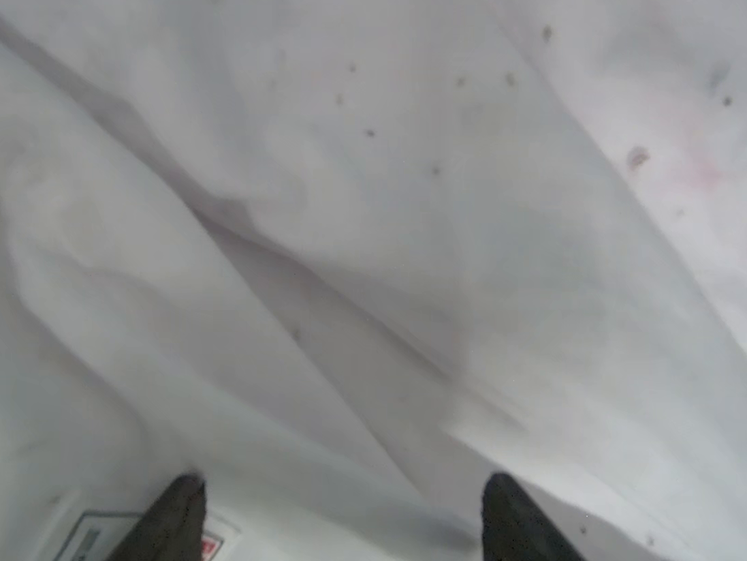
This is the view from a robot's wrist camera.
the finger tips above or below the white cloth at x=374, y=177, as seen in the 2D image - Below.
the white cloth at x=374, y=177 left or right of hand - Right.
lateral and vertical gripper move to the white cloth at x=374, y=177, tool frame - Right: 0.010 m, up: 0.055 m.
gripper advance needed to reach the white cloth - 0.034 m.
